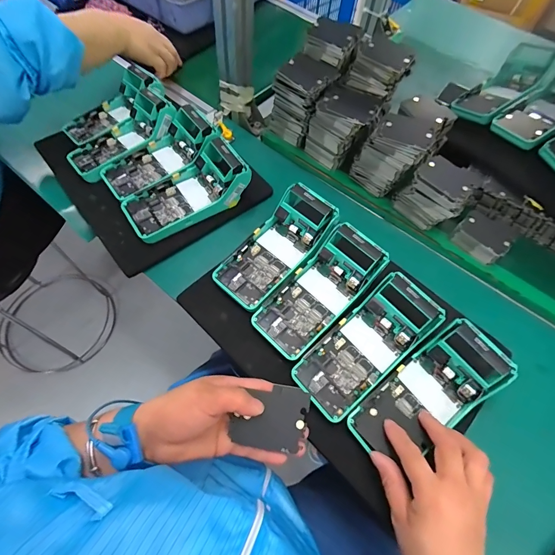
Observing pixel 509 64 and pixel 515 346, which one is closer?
pixel 515 346

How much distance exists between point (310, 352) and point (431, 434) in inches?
5.54

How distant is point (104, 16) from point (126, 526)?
2.157 feet

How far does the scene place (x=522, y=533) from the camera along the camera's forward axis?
0.33 meters

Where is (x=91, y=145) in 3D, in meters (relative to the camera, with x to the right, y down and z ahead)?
(-0.290, -0.205, 0.514)

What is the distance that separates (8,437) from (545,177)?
2.380 ft

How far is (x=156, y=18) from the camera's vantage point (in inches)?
28.60

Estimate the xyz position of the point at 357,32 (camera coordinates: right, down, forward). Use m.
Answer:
(0.112, -0.341, 0.460)

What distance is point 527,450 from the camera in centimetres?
37.0

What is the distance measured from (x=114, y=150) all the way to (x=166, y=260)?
0.22m

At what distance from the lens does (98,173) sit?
475mm

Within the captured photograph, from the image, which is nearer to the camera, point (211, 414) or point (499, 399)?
point (211, 414)

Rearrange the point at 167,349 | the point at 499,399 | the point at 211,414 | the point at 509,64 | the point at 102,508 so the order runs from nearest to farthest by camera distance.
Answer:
the point at 102,508 < the point at 211,414 < the point at 499,399 < the point at 509,64 < the point at 167,349

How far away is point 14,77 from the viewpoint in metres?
0.41

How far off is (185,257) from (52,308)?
2.921 ft

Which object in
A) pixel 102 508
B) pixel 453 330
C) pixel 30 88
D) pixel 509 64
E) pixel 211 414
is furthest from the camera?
pixel 509 64

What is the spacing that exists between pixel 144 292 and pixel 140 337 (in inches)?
6.62

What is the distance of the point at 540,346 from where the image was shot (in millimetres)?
414

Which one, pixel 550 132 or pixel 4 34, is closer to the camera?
pixel 4 34

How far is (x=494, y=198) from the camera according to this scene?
47.4cm

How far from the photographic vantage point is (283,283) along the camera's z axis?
409mm

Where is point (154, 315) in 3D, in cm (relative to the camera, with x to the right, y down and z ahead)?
(-44.8, 13.7, 119.6)

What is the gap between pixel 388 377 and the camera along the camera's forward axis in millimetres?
362
